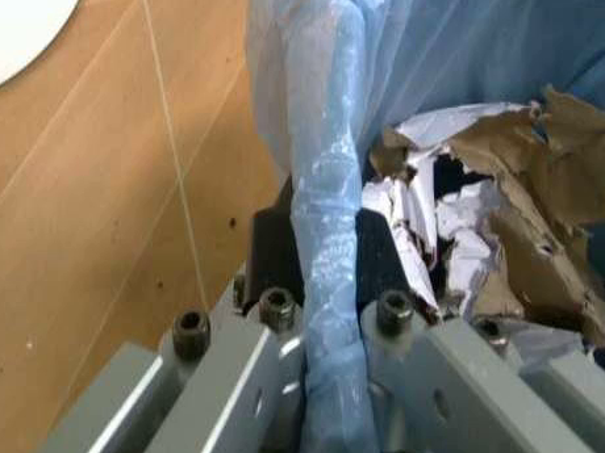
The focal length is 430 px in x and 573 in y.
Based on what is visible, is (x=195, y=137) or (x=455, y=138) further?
(x=195, y=137)

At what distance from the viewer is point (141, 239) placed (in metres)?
0.406

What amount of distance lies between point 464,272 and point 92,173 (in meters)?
0.363

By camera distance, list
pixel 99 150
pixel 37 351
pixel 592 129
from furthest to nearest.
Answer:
pixel 99 150 → pixel 37 351 → pixel 592 129

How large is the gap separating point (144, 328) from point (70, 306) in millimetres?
70

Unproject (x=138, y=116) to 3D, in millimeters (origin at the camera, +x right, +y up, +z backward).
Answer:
(-177, 90, -442)

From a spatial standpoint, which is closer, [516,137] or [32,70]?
[516,137]

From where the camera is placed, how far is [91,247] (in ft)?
1.299

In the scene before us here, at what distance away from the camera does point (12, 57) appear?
0.410 metres

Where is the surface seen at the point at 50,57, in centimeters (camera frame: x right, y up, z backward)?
(-28.0, 14.2, -44.5)

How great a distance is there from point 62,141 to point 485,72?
0.400 m

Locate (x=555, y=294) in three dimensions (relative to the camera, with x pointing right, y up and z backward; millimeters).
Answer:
(118, -24, -206)

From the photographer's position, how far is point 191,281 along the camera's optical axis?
40.3 centimetres

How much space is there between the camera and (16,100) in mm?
425

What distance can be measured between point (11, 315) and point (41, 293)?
0.028 metres

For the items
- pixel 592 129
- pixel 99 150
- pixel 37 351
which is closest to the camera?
pixel 592 129

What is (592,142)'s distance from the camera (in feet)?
0.640

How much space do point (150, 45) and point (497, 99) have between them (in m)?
0.390

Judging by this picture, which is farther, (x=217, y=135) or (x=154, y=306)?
(x=217, y=135)

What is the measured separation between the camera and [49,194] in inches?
15.85

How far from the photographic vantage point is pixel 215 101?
46.2cm

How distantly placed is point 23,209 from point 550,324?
0.435 meters

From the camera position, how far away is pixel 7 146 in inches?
16.12
